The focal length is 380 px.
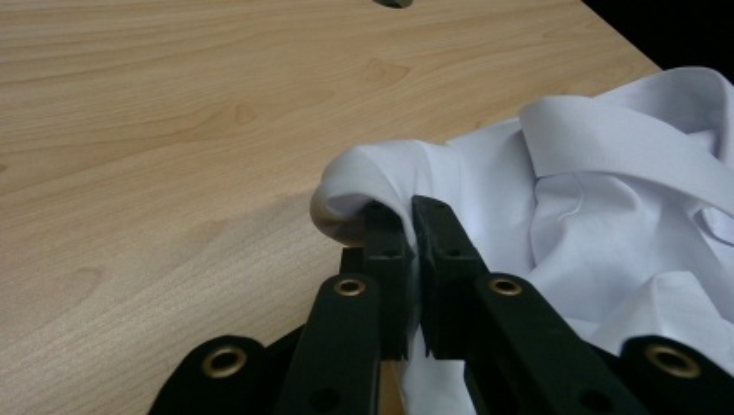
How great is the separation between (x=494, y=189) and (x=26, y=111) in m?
0.233

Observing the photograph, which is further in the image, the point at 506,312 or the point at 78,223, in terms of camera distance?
the point at 78,223

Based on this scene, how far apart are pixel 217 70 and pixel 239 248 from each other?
117 mm

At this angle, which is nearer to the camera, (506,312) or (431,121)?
(506,312)

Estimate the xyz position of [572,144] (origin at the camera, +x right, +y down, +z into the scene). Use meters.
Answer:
(0.103, -0.032, 0.188)

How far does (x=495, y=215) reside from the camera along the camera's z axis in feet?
0.659

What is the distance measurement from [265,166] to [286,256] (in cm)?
5.2

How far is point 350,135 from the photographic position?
0.223m

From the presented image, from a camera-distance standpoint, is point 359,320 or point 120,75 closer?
point 359,320

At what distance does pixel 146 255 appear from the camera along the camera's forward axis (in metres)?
0.157

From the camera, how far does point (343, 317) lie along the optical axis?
6.4 centimetres

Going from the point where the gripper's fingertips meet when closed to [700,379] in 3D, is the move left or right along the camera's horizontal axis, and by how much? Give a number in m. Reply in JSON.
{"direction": "right", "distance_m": 0.038}

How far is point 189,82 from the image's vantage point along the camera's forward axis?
210mm

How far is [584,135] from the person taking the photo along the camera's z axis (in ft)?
0.615

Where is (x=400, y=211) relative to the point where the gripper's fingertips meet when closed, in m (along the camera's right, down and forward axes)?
(-0.001, -0.006, -0.013)

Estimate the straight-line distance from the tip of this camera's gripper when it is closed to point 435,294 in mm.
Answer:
36

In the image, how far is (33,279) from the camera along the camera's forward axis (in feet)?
0.464

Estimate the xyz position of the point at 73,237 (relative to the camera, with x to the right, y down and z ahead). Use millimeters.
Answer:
(-120, 12, 153)

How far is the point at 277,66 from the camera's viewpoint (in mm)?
236

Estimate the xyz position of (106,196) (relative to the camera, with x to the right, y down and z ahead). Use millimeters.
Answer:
(-116, -5, 165)

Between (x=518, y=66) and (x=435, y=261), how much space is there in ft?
0.954

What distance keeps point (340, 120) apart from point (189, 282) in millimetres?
124

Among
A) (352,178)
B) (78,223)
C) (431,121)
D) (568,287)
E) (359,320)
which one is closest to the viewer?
(359,320)

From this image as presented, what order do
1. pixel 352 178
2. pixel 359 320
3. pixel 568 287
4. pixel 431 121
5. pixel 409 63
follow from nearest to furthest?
pixel 359 320, pixel 352 178, pixel 568 287, pixel 431 121, pixel 409 63

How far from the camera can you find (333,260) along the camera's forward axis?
179 mm

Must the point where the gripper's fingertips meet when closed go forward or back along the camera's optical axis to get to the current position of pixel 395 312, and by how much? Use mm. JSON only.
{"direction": "back", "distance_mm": 34}

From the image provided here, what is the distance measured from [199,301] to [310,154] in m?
0.095
